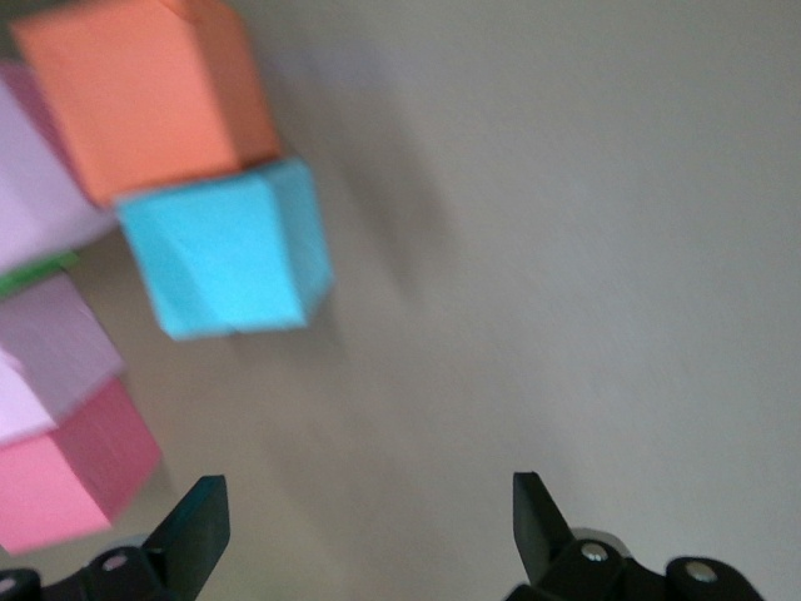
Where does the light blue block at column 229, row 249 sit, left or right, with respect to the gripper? left
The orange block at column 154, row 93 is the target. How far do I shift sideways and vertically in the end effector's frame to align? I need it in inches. 3.0 in to the left, 5.2 in up
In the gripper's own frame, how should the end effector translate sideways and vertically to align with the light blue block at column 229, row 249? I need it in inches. 2.1 in to the left, 3.0 in up
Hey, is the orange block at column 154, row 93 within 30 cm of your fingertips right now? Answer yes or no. yes
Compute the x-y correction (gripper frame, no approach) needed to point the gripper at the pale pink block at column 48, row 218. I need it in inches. 5.0 in to the left, 3.5 in up
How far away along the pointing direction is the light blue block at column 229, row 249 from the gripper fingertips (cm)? 2.7 cm
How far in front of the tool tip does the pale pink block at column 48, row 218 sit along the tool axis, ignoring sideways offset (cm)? 3.3 cm
